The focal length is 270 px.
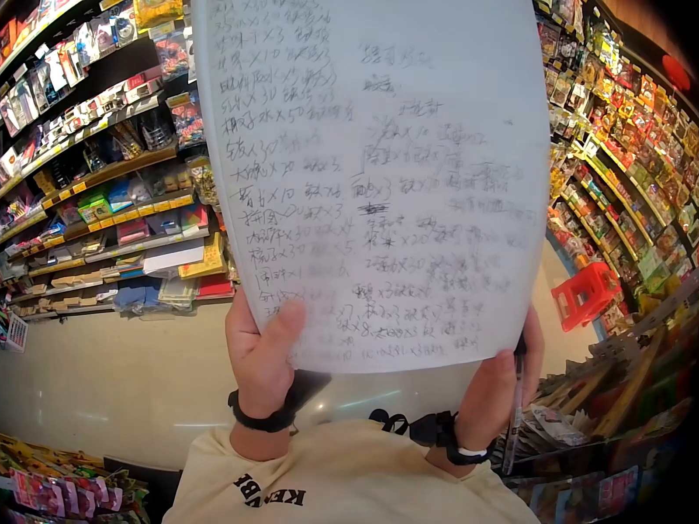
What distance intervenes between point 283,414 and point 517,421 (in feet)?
0.676

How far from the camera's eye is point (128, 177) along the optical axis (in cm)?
94.2

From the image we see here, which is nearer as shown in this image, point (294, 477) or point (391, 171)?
point (391, 171)

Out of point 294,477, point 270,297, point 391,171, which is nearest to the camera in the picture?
point 391,171

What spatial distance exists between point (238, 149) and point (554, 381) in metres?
1.501

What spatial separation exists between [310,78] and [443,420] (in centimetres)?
31.5

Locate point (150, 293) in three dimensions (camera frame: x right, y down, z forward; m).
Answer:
(-1.292, 0.218, 1.391)

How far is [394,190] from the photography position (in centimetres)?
12.9

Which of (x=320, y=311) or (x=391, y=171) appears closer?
(x=391, y=171)

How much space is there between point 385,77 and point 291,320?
13.8 centimetres

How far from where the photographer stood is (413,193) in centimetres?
13.0

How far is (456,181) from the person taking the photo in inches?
5.02

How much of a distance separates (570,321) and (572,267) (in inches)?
29.18

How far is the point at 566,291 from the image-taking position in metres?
1.854

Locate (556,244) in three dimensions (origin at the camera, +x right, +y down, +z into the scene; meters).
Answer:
(2.207, -0.165, 2.210)

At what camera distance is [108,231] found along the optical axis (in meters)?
1.078

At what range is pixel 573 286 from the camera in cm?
182.0

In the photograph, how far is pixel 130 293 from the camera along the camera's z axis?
1396mm

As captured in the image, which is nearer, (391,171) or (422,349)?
(391,171)

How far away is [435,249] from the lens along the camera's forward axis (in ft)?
0.470

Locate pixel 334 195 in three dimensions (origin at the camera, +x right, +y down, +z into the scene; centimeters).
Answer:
(-0.7, -3.2, 12.6)

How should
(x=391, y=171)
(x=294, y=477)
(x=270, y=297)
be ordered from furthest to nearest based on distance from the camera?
1. (x=294, y=477)
2. (x=270, y=297)
3. (x=391, y=171)

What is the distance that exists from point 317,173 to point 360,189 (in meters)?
0.022
